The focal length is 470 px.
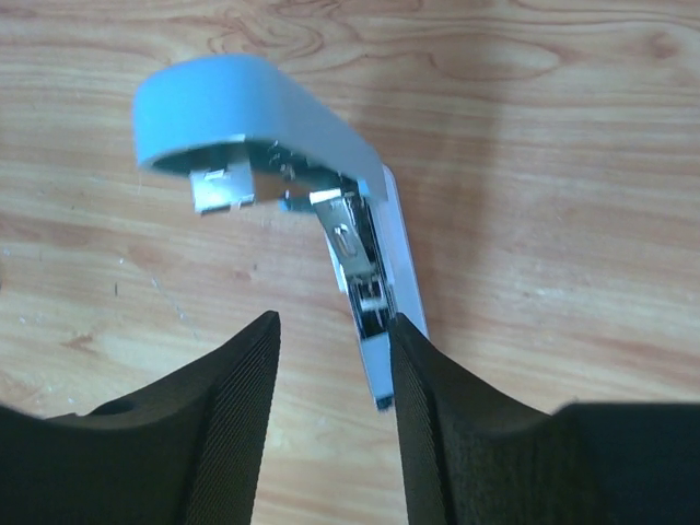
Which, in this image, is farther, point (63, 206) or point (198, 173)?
point (63, 206)

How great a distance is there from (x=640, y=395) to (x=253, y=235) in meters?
0.180

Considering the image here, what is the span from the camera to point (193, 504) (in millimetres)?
67

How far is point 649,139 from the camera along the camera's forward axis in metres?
0.162

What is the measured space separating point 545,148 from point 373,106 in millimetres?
65

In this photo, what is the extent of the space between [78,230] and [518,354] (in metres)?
0.215

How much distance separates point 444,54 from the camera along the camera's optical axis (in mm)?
167

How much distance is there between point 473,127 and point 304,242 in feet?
0.274

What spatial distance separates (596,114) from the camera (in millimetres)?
163

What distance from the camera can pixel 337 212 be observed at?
0.152m

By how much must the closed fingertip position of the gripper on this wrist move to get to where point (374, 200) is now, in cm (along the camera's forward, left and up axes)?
(0.7, -1.3, 3.9)

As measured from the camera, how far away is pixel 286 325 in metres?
0.223

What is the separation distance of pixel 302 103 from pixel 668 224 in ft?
0.486

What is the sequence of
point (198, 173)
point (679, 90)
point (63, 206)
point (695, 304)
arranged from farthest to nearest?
point (63, 206)
point (695, 304)
point (679, 90)
point (198, 173)

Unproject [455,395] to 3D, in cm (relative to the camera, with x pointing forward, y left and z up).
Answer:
(8.2, -1.9, -2.3)

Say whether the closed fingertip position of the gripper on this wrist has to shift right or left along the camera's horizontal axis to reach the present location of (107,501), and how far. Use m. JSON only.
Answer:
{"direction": "left", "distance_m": 0.021}

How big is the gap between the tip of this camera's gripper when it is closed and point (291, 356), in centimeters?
8.7

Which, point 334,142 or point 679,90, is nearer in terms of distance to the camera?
point 334,142

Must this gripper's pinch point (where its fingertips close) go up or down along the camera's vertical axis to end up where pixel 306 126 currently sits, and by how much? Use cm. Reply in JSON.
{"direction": "up", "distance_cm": 4.7}

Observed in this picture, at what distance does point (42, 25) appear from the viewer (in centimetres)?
19.6

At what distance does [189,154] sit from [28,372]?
0.862 ft

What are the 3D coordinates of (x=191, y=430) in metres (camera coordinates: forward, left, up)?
(0.066, 0.022, -0.024)

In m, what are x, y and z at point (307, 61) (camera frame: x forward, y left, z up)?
(0.178, 0.016, 0.076)

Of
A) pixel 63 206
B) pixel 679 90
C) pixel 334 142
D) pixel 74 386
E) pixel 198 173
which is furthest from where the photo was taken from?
pixel 74 386

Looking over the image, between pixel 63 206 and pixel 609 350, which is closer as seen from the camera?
pixel 609 350

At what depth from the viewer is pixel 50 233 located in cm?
23.4

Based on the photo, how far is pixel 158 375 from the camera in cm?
25.3
